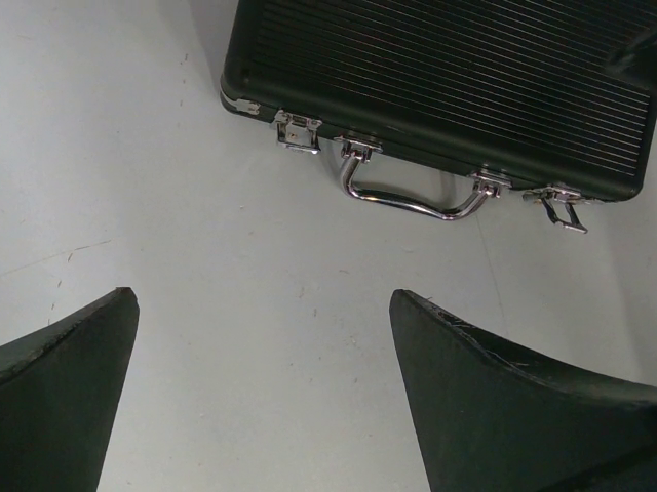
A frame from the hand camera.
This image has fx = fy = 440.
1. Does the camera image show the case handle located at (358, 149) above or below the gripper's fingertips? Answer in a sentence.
The case handle located at (358, 149) appears above the gripper's fingertips in the camera image.
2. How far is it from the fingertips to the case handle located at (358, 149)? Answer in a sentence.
The Euclidean distance from the gripper fingertips to the case handle located at (358, 149) is 18.4 cm.
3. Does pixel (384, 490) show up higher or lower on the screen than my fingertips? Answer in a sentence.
In the photo, pixel (384, 490) appears lower than the fingertips.
